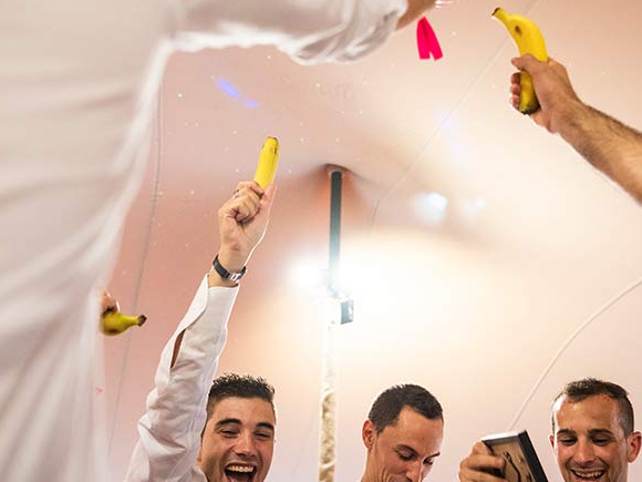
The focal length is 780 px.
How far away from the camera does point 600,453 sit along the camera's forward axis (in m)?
2.36

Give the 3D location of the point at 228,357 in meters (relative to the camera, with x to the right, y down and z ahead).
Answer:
(-0.66, 0.84, 5.73)

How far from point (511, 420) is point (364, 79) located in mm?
3426

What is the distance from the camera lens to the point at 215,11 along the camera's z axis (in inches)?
36.7

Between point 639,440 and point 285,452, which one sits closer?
point 639,440

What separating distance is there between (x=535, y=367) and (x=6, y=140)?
5355 mm

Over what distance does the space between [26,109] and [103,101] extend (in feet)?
0.26

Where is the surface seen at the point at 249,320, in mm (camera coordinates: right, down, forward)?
(-484, 549, 5477)

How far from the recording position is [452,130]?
12.9ft

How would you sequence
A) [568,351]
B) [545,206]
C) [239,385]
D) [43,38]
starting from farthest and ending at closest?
[568,351], [545,206], [239,385], [43,38]

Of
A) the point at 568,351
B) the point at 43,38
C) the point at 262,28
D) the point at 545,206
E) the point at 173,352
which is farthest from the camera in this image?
the point at 568,351

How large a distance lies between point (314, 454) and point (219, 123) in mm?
3312

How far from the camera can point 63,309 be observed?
82cm

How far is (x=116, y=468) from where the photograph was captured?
274 inches

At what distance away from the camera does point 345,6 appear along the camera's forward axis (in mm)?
1070

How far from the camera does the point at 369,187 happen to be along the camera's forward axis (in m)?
4.56

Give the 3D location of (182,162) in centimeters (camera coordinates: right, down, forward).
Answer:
(-75, -43, 435)

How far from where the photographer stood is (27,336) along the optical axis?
772 mm

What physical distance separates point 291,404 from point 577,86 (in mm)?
3575

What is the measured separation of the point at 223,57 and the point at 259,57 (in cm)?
17

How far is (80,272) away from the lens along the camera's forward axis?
829 mm

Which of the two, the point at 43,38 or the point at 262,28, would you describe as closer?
the point at 43,38

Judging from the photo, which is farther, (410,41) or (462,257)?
(462,257)
